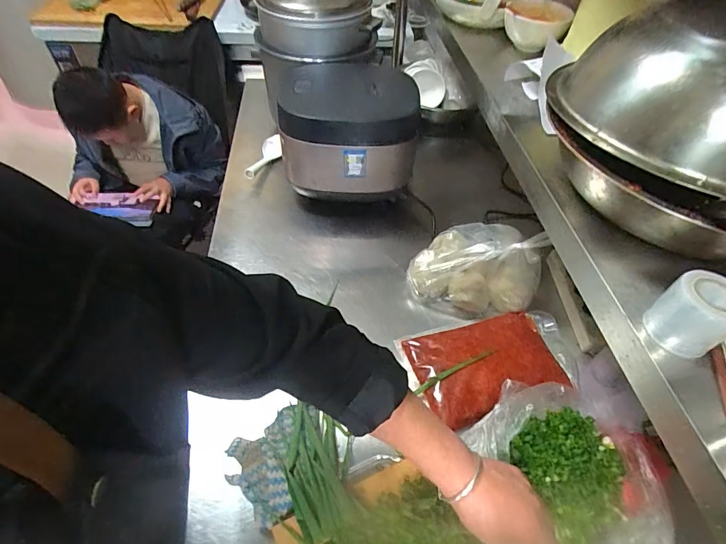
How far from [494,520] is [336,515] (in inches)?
8.05

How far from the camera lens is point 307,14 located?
839mm

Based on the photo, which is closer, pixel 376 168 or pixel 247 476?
pixel 247 476

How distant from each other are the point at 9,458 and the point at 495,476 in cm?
41.1

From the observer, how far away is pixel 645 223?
1.306ft

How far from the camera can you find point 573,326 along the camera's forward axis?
2.429ft

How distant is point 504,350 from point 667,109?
1.366ft

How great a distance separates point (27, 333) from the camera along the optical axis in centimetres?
23.0

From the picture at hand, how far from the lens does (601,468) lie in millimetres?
527

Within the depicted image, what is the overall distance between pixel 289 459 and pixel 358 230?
1.708 feet

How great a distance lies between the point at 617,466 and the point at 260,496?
0.47 metres

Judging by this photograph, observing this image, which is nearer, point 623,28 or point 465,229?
point 623,28

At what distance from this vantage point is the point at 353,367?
15.58 inches

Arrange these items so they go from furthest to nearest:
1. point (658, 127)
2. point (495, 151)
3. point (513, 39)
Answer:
point (495, 151) > point (513, 39) > point (658, 127)

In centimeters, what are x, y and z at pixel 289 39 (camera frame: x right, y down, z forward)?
(-16.3, -51.7, 90.3)

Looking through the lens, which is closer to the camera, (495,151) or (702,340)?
(702,340)

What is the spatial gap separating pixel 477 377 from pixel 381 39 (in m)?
1.32

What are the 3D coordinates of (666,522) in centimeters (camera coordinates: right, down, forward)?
(35.2, 29.1, 47.0)

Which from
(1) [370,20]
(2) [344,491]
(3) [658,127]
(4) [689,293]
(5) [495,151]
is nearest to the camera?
(4) [689,293]

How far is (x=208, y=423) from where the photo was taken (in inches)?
20.33

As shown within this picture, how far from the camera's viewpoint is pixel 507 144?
0.54 metres

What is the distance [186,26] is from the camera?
1.43 meters

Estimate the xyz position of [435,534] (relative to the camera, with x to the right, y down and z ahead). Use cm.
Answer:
(8.7, 31.6, 48.6)
